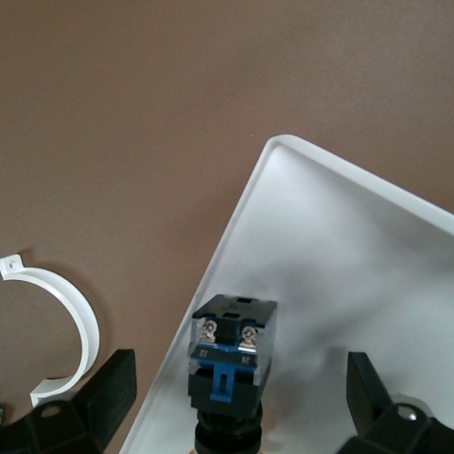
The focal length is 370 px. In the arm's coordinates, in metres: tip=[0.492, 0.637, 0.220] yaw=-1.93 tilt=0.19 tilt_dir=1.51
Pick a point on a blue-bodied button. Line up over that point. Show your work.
Blue-bodied button: at (229, 356)
Spot straight below the gripper: (245, 361)
Offset right in the picture ≈ -0.001 m
Offset up in the picture ≈ 0.014 m
Picture right, in the arm's axes = (cos(yaw), sin(yaw)) = (cos(-1.93), sin(-1.93)) = (-0.352, -0.936)
Picture up, in the arm's axes = (-sin(yaw), cos(yaw)) = (0.936, -0.352)
Move = offset right * picture right + offset up * picture up = -0.001 * (-0.352, -0.936) + 0.014 * (0.936, -0.352) = (0.013, -0.004) m
Goal = tip + move = (0.492, 0.637) + (0.013, -0.004) = (0.505, 0.633) m
Distance to move = sqrt(0.013^2 + (-0.004)^2) = 0.014 m
Already lined up (within 0.02 m)? 0.014 < 0.02, so yes
